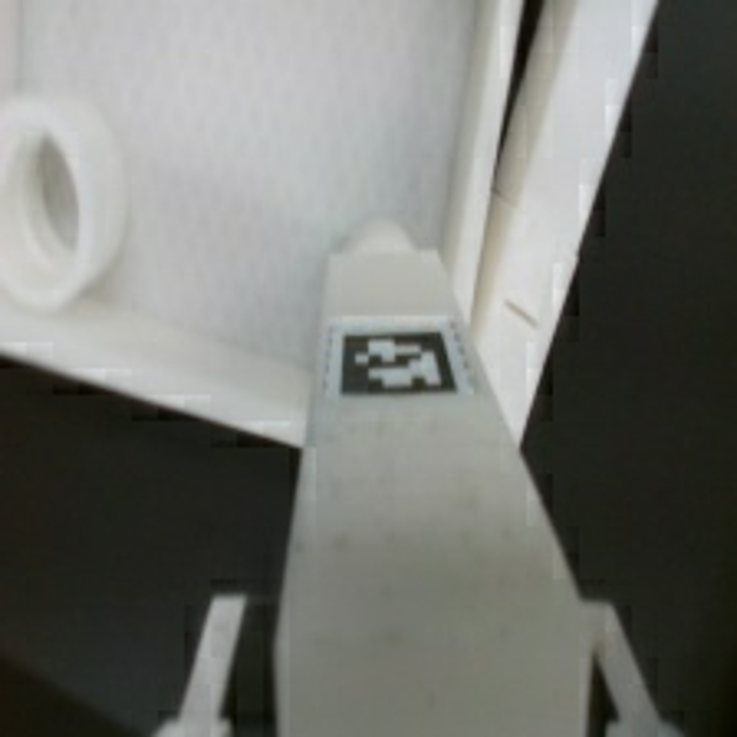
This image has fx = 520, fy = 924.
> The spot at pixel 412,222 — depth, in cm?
17.9 centimeters
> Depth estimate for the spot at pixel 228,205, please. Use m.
0.177 meters
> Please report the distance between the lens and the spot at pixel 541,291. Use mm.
156 millimeters
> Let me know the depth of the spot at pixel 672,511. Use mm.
202 millimeters
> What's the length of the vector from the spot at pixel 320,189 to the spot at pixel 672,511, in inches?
6.0 inches
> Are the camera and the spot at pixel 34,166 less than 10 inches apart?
yes
